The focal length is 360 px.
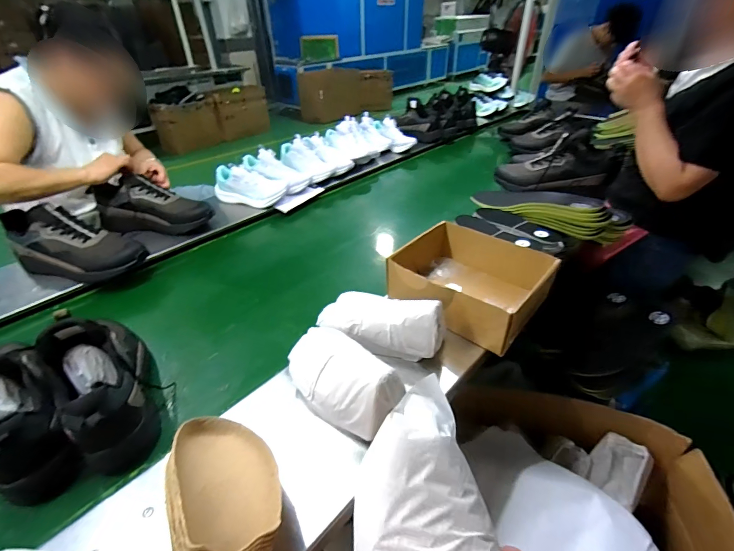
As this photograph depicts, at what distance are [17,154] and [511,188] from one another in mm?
1283

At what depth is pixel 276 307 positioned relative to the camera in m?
0.795

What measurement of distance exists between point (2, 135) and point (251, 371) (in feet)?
2.449

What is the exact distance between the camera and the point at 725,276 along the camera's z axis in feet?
6.009

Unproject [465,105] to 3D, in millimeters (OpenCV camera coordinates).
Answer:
(443, -767, 1616)

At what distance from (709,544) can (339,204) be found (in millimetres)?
1182

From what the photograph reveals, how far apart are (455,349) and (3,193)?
99.4 centimetres

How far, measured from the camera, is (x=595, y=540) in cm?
58.3

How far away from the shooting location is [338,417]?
513 millimetres

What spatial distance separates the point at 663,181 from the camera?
730 millimetres

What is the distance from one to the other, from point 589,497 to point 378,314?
0.508m

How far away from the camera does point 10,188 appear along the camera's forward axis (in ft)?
2.460

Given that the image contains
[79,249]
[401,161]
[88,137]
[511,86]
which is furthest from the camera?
[511,86]

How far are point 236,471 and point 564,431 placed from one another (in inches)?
29.59

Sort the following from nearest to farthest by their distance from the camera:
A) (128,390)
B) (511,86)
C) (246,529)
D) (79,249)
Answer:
(246,529)
(128,390)
(79,249)
(511,86)

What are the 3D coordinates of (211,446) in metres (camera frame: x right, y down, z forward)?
(-0.208, 0.227, 0.477)

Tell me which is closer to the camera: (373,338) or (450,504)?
(450,504)

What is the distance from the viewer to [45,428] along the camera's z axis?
0.478 m

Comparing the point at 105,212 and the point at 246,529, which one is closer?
the point at 246,529

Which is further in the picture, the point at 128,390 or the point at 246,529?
the point at 128,390

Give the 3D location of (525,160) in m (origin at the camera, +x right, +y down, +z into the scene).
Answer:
(0.498, -0.360, 1.128)

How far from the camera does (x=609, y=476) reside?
2.618 feet

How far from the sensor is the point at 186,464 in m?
0.446
